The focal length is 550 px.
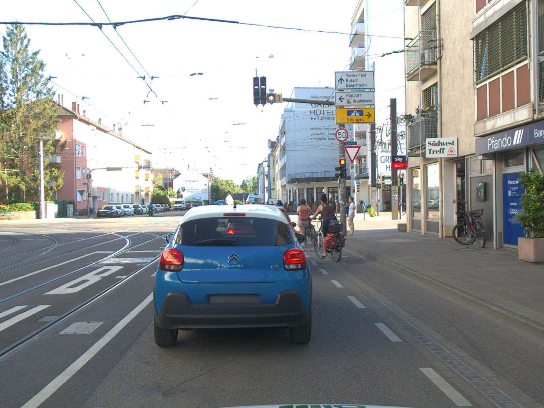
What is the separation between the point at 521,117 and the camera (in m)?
12.1

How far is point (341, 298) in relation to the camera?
893cm

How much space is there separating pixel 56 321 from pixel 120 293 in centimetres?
210

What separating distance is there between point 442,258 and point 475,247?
2.81 meters

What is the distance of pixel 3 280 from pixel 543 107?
11.8 metres

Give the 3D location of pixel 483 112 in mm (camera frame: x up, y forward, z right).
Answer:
(2280, 14181, 5539)

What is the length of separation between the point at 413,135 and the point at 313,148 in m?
54.0

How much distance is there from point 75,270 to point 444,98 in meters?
12.9

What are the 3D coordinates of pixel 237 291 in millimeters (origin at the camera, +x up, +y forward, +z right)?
(-838, 5506, -346)

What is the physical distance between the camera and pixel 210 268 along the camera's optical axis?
219 inches

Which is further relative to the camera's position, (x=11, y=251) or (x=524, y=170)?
(x=11, y=251)

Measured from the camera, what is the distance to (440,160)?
18780mm

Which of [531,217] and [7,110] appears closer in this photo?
[531,217]

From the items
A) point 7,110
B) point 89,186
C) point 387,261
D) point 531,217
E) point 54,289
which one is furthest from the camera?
point 89,186

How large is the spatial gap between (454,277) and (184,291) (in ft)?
20.1

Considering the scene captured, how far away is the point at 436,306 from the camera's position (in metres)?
7.92

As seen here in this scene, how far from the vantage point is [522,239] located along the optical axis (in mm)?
11649

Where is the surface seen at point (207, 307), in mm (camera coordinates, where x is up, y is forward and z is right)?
(-973, 5452, -629)

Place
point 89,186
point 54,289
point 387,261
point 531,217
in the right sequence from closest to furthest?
point 54,289
point 531,217
point 387,261
point 89,186

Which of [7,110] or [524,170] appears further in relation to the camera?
[7,110]

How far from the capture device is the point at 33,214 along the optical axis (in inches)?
2342

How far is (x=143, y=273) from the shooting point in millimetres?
11963

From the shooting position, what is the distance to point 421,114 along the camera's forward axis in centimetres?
1905
